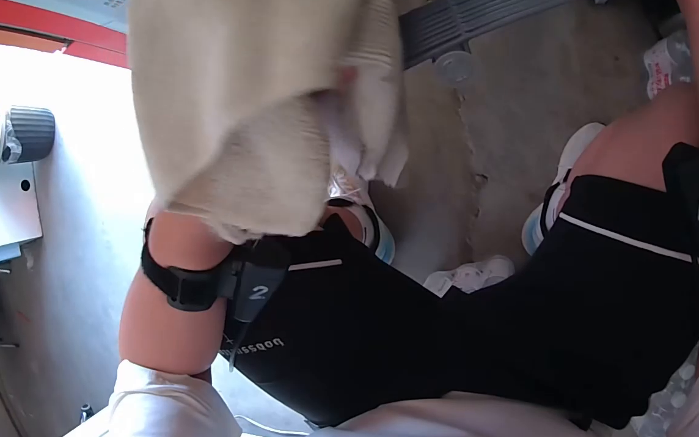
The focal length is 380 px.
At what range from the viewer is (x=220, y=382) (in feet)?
3.082

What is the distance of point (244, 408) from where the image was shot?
0.910 m

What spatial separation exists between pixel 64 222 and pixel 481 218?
1.228 m

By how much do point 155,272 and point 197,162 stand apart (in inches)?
4.99

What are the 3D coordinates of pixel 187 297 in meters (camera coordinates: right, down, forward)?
(-0.112, 0.053, 0.237)

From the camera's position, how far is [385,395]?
1.121 feet

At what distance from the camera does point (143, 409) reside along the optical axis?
235 millimetres

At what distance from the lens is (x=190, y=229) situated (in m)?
0.217

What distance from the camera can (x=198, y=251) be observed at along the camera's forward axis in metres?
0.224

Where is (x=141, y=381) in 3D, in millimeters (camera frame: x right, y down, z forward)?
(-177, 134, 258)

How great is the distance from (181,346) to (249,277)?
3.51 inches

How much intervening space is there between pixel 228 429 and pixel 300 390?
0.091 meters

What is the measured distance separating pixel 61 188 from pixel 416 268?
44.41 inches

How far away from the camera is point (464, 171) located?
0.726 m

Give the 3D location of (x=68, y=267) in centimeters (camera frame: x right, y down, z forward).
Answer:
(-94.4, 14.7, 99.0)

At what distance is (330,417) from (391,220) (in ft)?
1.499

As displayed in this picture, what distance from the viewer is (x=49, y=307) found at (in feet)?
3.222

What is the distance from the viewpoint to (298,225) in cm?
19.6
